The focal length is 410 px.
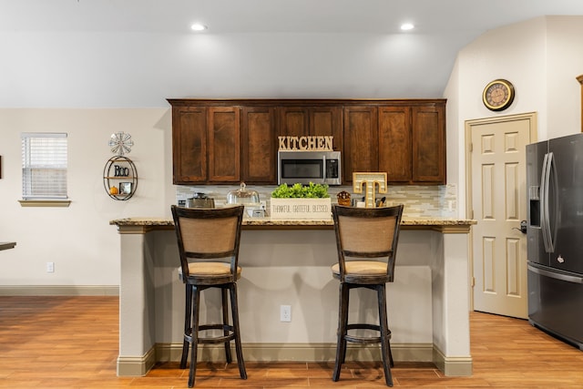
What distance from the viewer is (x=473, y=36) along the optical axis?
4.42 m

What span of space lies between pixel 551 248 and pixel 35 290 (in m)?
5.70

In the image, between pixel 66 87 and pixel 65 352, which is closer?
pixel 65 352

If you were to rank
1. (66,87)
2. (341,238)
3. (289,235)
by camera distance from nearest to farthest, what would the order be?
(341,238), (289,235), (66,87)

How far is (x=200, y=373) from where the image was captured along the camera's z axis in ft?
9.23

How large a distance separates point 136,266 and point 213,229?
0.71m

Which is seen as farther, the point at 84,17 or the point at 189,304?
the point at 84,17

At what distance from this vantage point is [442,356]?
9.23 ft

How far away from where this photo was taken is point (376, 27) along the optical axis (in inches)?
167

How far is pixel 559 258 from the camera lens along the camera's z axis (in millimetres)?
3457

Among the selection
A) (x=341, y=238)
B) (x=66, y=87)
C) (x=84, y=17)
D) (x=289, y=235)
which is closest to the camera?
(x=341, y=238)

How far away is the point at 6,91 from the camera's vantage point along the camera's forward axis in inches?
198

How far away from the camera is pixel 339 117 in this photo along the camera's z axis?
5020 mm

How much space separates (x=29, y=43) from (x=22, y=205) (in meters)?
2.00

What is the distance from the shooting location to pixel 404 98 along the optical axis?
16.5ft

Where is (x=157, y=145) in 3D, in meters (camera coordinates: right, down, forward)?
(-1.70, -0.62, 5.25)

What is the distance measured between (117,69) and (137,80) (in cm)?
23

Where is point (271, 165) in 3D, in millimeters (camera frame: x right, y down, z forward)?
(-246, -350, 4977)

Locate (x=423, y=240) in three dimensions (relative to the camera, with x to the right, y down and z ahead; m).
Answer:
(0.95, 0.34, 3.00)

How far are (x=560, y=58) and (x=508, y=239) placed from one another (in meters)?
1.81

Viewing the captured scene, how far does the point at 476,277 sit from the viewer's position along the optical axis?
4422mm

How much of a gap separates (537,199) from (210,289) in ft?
9.69

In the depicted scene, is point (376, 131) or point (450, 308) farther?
point (376, 131)
